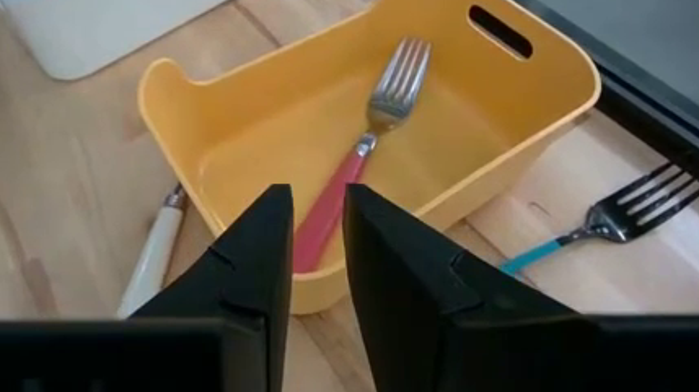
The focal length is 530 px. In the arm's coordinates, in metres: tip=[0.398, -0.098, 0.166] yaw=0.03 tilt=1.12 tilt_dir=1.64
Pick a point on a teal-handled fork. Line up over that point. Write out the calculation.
Teal-handled fork: pixel (598, 223)
Going straight down, the gripper lands: below the picture
Offset right in the picture: about 0.149 m
Offset up in the picture: about 0.094 m
Picture right, in the arm's axes = (cos(yaw), sin(yaw)) = (cos(0.03), sin(0.03)) = (1.000, 0.030)
Picture up, in the arm's axes = (-sin(yaw), cos(yaw)) = (-0.030, 1.000)
Move = offset right * picture right + offset up * picture up = 0.149 * (1.000, 0.030) + 0.094 * (-0.030, 1.000) = (0.146, 0.098) m
New position = tip + move = (0.398, -0.098) + (0.146, 0.098) = (0.544, 0.000) m
Length of the move = sqrt(0.146^2 + 0.098^2) = 0.176 m
Lined up before moving (within 0.02 m)? 0.176 >= 0.02, so no
